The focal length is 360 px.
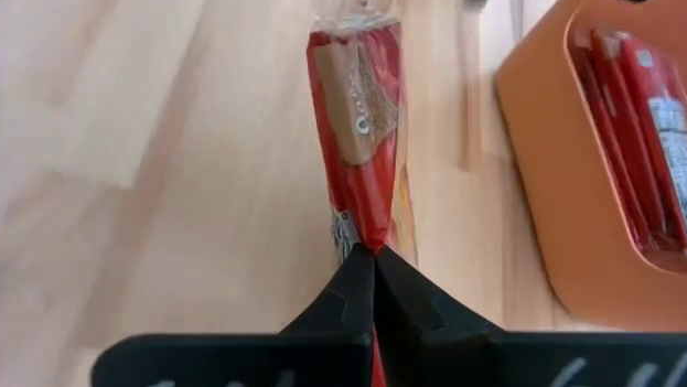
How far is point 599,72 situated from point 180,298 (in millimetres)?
346

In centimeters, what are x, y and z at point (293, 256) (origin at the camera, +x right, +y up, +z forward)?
(-2.9, -3.7, 20.8)

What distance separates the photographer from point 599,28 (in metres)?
0.29

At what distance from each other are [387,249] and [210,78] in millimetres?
178

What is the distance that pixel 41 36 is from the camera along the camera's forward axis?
0.626ft

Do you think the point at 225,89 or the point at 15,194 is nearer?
the point at 15,194

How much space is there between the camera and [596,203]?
0.23 metres

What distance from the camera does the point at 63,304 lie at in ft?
0.53

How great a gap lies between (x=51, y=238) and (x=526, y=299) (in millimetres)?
298

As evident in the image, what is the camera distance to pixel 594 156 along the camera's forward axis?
0.23 metres

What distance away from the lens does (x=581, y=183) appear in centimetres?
24.3

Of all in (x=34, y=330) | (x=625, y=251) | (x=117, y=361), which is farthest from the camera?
(x=625, y=251)

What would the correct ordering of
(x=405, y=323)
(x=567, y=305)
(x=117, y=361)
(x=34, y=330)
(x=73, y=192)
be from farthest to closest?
1. (x=567, y=305)
2. (x=73, y=192)
3. (x=34, y=330)
4. (x=405, y=323)
5. (x=117, y=361)

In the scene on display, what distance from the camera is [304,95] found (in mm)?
245

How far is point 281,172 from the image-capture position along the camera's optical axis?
8.70 inches

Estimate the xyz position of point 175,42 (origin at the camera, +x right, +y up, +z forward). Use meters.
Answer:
(-0.104, 0.094, 0.220)

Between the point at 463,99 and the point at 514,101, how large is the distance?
4.2 centimetres

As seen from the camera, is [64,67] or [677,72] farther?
[677,72]

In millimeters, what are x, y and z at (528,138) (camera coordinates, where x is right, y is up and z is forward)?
(150, 45, 288)

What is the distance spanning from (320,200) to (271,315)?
0.07 metres

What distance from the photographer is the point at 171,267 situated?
18.2cm

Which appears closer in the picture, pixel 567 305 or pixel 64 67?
pixel 64 67

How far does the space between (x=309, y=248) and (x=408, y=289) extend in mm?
144
